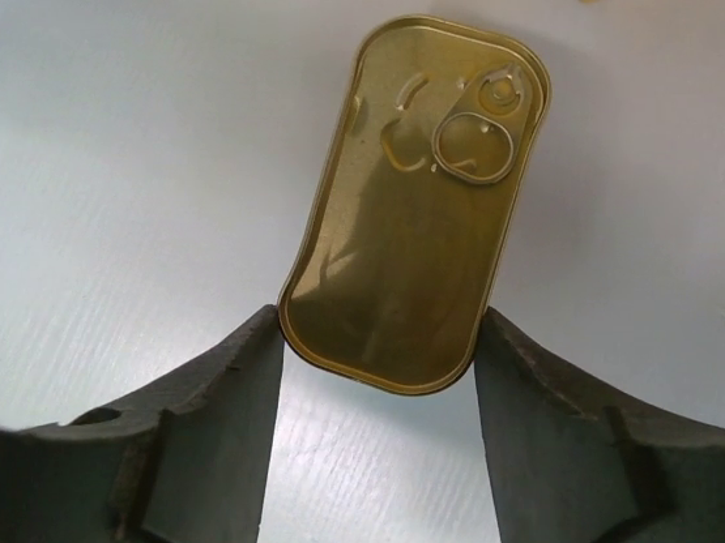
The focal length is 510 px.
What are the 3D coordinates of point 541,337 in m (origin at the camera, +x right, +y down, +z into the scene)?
(0.064, 0.024, 0.180)

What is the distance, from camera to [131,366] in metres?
0.202

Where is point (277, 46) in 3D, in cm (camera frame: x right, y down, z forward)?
(-3.3, -8.7, 19.6)

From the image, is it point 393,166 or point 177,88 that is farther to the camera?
point 177,88

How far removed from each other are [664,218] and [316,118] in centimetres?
13.2

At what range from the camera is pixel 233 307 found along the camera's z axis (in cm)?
19.6

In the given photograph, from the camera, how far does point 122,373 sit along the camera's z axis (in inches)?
7.96

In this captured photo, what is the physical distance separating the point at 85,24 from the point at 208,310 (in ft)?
0.417

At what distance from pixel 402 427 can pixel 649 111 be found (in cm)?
14.5

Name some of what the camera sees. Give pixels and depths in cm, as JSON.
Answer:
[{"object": "flat gold-topped tin", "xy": [416, 232], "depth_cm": 13.6}]

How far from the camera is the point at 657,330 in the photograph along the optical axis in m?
0.174

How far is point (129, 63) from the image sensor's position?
0.671ft

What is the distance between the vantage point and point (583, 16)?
0.179 metres

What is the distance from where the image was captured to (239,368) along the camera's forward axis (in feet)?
0.330

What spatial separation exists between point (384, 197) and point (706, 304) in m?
0.123

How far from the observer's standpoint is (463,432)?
0.601 ft

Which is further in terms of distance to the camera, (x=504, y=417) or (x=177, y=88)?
(x=177, y=88)

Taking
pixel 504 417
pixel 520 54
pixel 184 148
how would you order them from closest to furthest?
pixel 504 417 → pixel 520 54 → pixel 184 148
